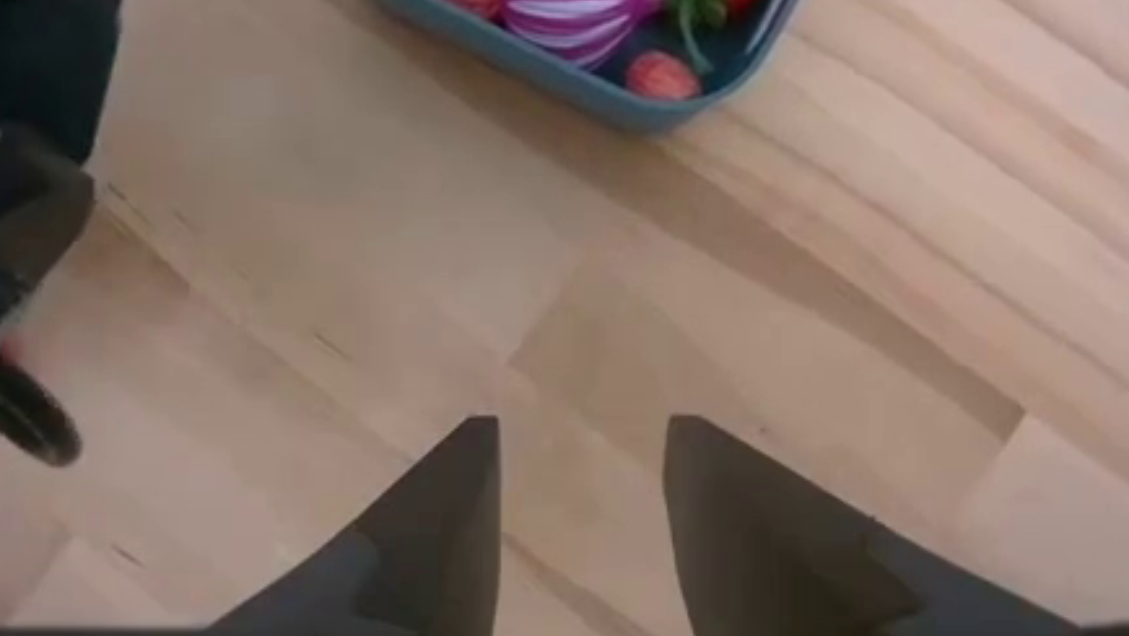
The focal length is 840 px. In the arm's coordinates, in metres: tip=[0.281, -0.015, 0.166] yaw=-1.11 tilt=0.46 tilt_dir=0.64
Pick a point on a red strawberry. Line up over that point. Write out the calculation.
Red strawberry: pixel (657, 76)
Spot straight below the gripper: (593, 402)
Error right in the image ≈ 0.021 m
Error up in the image ≈ 0.108 m
Image right, in the arm's axes = (cos(yaw), sin(yaw)) = (cos(-1.11), sin(-1.11)) = (0.445, -0.896)
Image up, in the arm's axes = (-sin(yaw), cos(yaw)) = (0.896, 0.445)
Move = error right × image right + error up × image up = 0.021 × (0.445, -0.896) + 0.108 × (0.896, 0.445) = (0.106, 0.029) m
Goal = tip + move = (0.281, -0.015) + (0.106, 0.029) = (0.387, 0.014) m
Distance to move = √(0.106² + 0.029²) = 0.110 m
Lined up already (within 0.02 m)? 0.110 ≥ 0.02, so no
